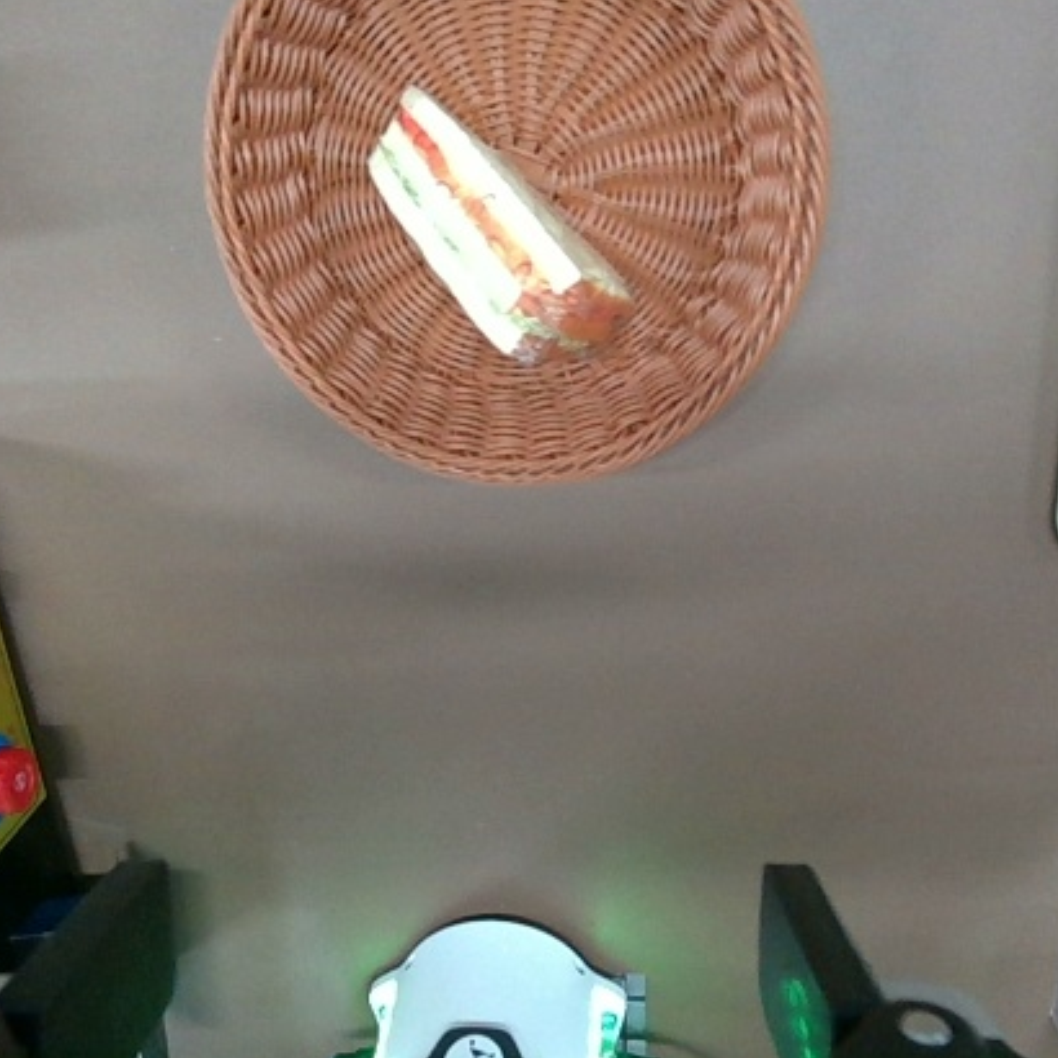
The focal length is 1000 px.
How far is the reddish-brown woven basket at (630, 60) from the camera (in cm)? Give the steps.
True size ≈ 29.1 cm
Edges: (210, 203), (821, 203)
Apparent size = 821 − 210 = 611 px
Depth = focal length × true size ÷ apparent size = 1000 × 29.1 ÷ 611 = 47.6 cm
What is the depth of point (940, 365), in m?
0.54
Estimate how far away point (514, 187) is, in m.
0.44
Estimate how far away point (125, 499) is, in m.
0.61
